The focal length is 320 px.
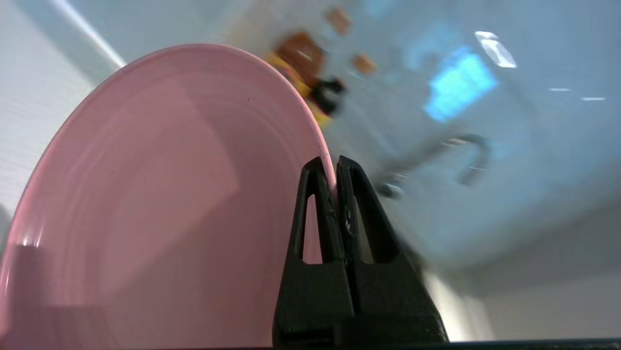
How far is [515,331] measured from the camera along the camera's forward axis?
85.8cm

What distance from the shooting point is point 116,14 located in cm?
36.3

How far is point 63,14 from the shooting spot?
37.0 cm

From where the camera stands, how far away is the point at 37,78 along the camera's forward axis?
1.116ft

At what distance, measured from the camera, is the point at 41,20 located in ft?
1.21

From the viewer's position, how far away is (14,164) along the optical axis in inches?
10.68

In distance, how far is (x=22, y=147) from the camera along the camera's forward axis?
0.28 m

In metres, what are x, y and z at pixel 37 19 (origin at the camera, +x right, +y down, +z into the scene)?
(-0.322, -0.188, 0.369)

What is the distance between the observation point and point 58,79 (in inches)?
14.17

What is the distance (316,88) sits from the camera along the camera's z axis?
0.49 metres

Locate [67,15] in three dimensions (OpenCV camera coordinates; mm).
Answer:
(-289, -194, 371)
